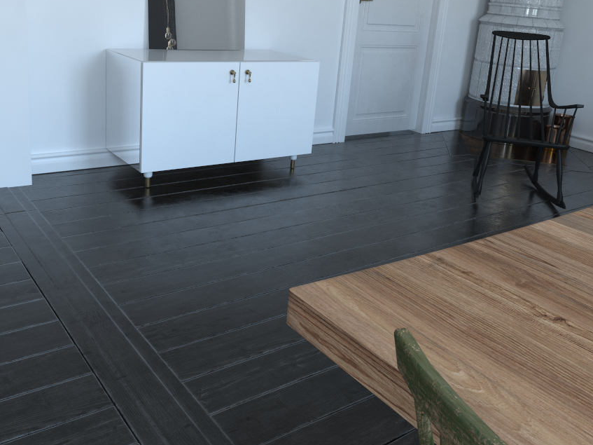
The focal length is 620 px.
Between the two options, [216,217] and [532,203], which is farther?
[532,203]

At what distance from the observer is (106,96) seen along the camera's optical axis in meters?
3.68

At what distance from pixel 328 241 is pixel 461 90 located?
326 cm

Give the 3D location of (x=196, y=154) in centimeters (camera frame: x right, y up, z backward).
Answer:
(-58, 40, -357)

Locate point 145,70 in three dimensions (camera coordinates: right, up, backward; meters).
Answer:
(-0.80, 0.80, -3.20)

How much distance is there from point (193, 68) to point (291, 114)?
772 millimetres

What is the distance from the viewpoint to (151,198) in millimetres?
3387

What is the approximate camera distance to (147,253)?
2.74 meters

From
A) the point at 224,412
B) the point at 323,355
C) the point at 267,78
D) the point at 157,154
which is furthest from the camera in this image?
the point at 267,78

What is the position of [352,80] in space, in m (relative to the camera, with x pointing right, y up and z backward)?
(0.45, 1.14, -4.91)

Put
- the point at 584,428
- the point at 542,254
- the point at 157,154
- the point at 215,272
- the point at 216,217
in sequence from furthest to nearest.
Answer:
the point at 157,154 > the point at 216,217 > the point at 215,272 > the point at 542,254 > the point at 584,428

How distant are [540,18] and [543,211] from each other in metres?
2.15

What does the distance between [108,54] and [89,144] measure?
0.57m

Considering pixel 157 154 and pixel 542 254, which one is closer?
pixel 542 254

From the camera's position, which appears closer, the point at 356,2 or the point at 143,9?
the point at 143,9

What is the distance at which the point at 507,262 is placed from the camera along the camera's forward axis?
120cm

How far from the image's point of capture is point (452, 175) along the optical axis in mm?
4324

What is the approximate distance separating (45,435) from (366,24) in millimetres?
3974

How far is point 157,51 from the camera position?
741 cm

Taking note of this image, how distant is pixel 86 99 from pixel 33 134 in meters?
0.36

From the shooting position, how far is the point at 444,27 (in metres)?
5.23

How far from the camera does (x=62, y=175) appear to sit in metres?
3.62

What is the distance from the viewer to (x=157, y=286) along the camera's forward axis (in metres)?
2.47
